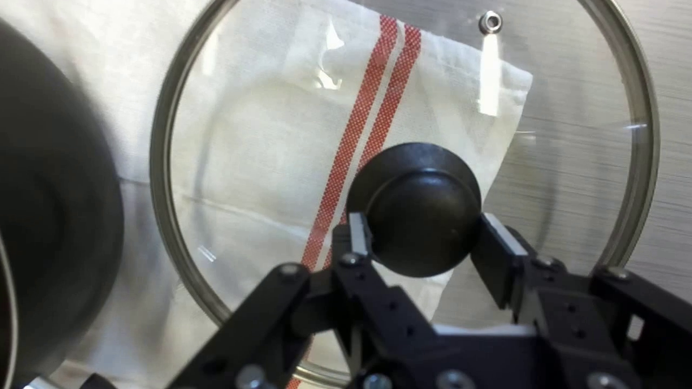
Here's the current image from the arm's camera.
Locate the black knob and estimate the distance from the camera (centimetres).
=> (425,216), 15.4 cm
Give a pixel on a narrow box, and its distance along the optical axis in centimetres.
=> I can't tell, because I don't see any narrow box.
distance from camera to the spot at (317,31), in centimetres?
=> I'd say 21.2 cm.
What depth does the camera see the spot at (633,192) at, in centimetres?
=> Somewhere near 19.2 cm.
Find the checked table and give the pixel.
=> I don't see any checked table in this image.
